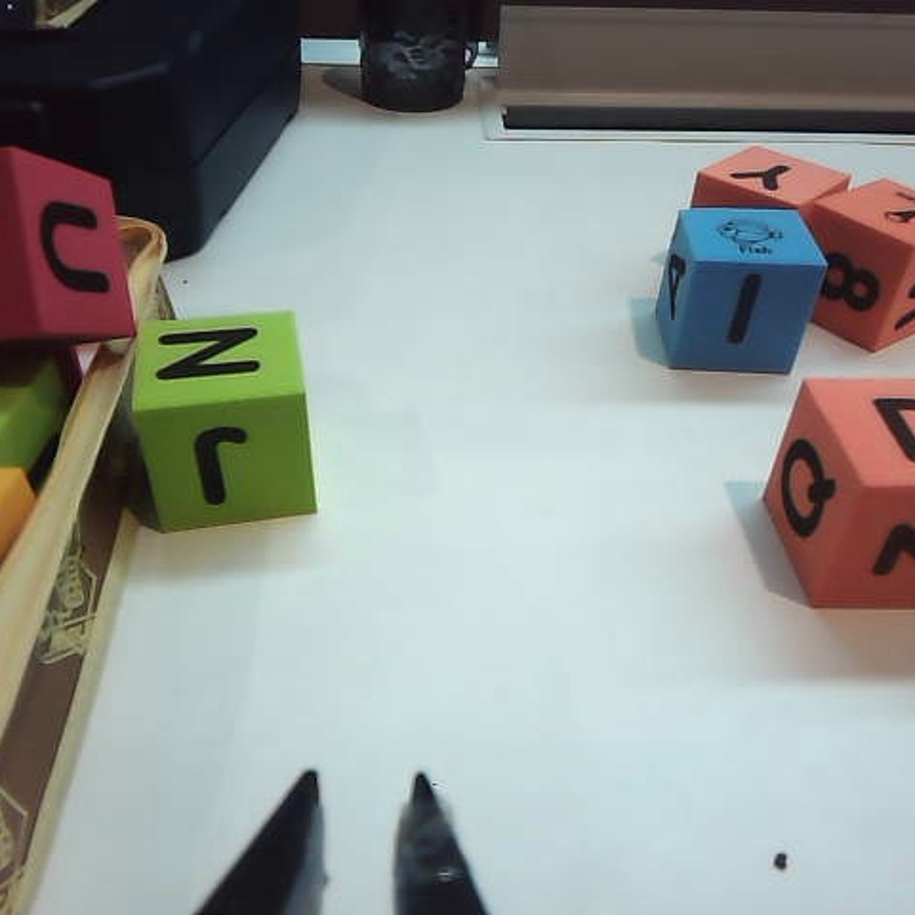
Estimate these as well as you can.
Input: Left or right of the gripper: the blue block located at <744, 275>?
Output: right
Input: In the direction the fingers point, how far is the green block located at <218, 389> ahead of the jaws?
Output: 6.8 in
Input: What's the approach distance from the fingertips to the red-orange block located at <900, 494>?
Output: 5.4 in
Input: Could you estimate how far the blue block located at <744, 275> is from the camera?
Output: 13.2 in
Input: Estimate how far the red-orange block located at <900, 494> sits to the left or right of the gripper tips.
Output: right by 5.1 in
